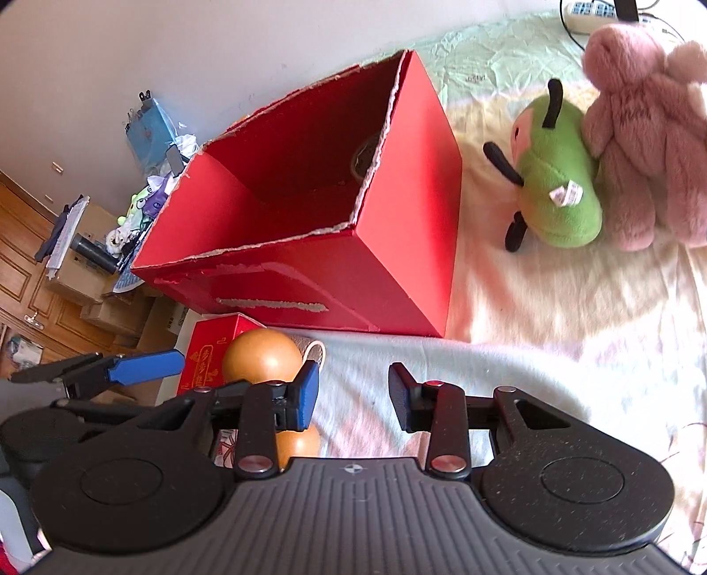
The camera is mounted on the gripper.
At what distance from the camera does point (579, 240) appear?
165 millimeters

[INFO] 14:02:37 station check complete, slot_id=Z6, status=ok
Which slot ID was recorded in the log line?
Slot Z6

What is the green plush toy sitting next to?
It is next to a pink fluffy stuffed toy.

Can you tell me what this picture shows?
A black gripper reaches over a cloth-covered surface with an open red box, round orange objects and some plush toys, with a cluttered area and a wooden door behind.

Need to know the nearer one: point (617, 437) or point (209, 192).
Point (617, 437)

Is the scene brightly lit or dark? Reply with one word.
Bright

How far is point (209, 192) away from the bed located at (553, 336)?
402 millimeters

